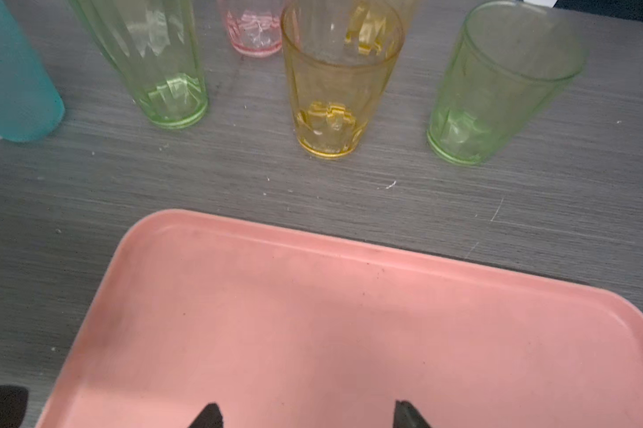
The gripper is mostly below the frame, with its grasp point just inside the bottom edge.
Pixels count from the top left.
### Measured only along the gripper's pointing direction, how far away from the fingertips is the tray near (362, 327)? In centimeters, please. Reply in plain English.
The axial distance from the jaws to the tray near (362, 327) is 9.6 cm.

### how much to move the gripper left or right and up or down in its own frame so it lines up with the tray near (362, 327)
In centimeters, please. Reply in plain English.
To center the tray near (362, 327) on the tool axis, the gripper moves 3.7 cm to the right and 5.2 cm down.

